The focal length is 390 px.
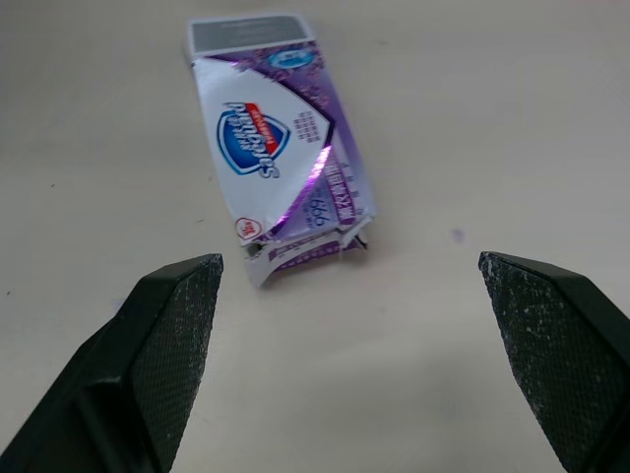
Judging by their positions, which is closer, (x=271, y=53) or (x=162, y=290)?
(x=162, y=290)

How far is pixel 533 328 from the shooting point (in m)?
0.08

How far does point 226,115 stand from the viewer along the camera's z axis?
6.27 inches

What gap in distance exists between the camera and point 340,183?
151 millimetres

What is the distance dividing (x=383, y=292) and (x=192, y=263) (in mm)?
92

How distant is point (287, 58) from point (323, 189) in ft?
0.22

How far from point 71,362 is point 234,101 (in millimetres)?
128

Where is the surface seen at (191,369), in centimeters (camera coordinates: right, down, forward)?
(-2.6, 2.8, 8.0)

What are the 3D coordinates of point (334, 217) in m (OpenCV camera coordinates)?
(0.007, -0.008, 0.147)

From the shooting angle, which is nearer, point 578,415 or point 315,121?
point 578,415

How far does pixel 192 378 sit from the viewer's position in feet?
0.27

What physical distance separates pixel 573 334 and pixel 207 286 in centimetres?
7.7

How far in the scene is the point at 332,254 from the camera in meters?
0.17

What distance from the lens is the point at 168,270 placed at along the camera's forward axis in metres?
0.08

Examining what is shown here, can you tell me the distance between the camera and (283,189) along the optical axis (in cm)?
15.1

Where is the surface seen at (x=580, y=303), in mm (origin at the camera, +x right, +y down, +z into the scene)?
(47, 12, 68)

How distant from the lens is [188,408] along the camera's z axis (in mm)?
78

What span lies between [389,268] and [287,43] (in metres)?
0.11

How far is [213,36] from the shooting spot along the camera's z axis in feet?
0.56

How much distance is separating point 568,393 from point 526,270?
25 mm
